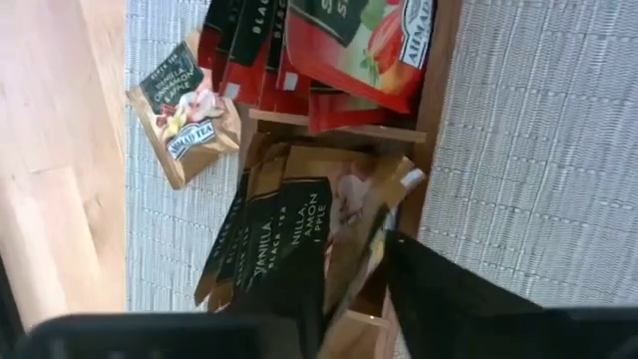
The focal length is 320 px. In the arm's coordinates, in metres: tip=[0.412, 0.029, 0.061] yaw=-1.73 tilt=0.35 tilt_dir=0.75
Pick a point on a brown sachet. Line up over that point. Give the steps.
Brown sachet: at (348, 215)
Going straight down, the gripper lands at: (375, 201)
Gap right in the image ≈ 0.001 m
Gap up in the image ≈ 0.009 m (as if seen from straight overhead; perspective puts the point's pixel below the landing spot)
Image right, in the arm's axes = (cos(yaw), sin(yaw)) = (cos(-1.73), sin(-1.73)) = (-0.159, -0.987)
Image up, in the arm's axes = (-sin(yaw), cos(yaw)) = (0.987, -0.159)
Move = gap right × image right + gap up × image up = 0.001 × (-0.159, -0.987) + 0.009 × (0.987, -0.159) = (0.009, -0.002) m
Goal = tip + move = (0.412, 0.029) + (0.009, -0.002) = (0.421, 0.027) m
Length of the move = √(0.009² + (-0.002)²) = 0.009 m
Lined up before moving (within 0.02 m)? 0.009 < 0.02, so yes
